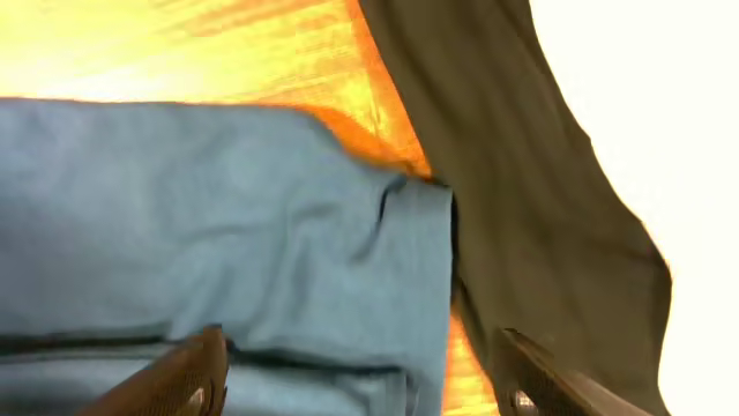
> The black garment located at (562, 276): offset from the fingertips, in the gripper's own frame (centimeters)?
Shift 11.1 centimeters right, 5.2 centimeters down and 10.4 centimeters forward.
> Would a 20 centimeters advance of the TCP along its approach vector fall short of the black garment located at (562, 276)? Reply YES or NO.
NO.
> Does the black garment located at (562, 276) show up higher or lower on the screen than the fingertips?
The black garment located at (562, 276) is higher in the 2D image.
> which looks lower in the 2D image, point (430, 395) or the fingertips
In the 2D image, point (430, 395) appears lower than the fingertips.
